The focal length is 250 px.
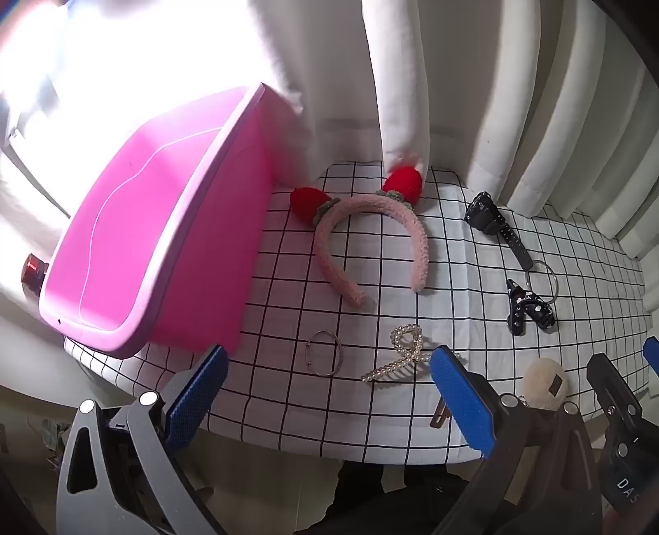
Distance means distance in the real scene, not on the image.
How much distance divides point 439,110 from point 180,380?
0.429m

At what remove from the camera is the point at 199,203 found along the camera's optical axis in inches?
6.41

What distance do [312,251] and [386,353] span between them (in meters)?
0.167

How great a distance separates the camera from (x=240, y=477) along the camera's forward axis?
732 mm

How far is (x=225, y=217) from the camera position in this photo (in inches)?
9.22

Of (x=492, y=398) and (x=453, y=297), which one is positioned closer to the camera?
(x=492, y=398)

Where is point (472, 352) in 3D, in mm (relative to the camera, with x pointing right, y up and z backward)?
(171, -93, -262)

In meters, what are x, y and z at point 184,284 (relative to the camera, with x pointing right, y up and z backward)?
(-0.112, -0.007, -0.171)

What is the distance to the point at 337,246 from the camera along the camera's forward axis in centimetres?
34.6

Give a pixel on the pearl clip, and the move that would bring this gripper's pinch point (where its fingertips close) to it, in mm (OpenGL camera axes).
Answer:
(406, 354), offset (79, -48, -117)

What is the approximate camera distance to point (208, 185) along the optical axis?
17.1 centimetres

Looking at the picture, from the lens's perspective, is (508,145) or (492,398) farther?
(508,145)

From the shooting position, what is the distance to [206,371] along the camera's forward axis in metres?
0.085

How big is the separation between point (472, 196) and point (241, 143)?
0.363 metres

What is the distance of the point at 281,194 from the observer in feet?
1.314

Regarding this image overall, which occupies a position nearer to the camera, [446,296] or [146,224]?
[446,296]

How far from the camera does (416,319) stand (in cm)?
29.1

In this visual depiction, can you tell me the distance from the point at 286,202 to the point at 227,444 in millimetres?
971
